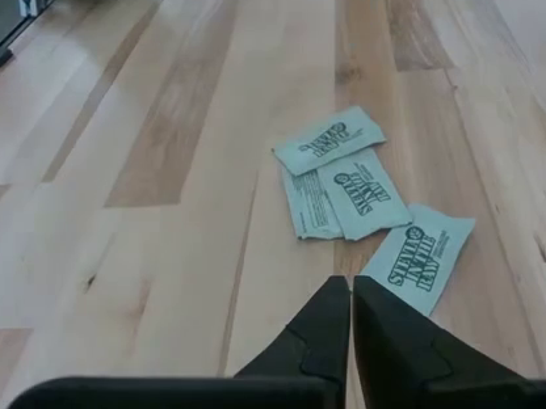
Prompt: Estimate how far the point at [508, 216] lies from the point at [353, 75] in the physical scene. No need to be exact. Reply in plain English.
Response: The Euclidean distance from the point at [353, 75] to the point at [508, 216] measures 6 in.

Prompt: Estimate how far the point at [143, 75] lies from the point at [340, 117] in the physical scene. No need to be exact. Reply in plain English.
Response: The Euclidean distance from the point at [340, 117] to the point at [143, 75] measures 7 in.

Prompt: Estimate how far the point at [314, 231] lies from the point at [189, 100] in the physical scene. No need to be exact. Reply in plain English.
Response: The Euclidean distance from the point at [189, 100] to the point at [314, 231] measures 6 in.

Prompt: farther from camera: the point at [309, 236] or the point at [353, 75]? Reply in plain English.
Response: As for the point at [309, 236] and the point at [353, 75], the farther away is the point at [353, 75].

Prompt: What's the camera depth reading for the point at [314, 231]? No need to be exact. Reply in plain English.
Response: Relative to the camera, the point at [314, 231] sits at a depth of 8 in.

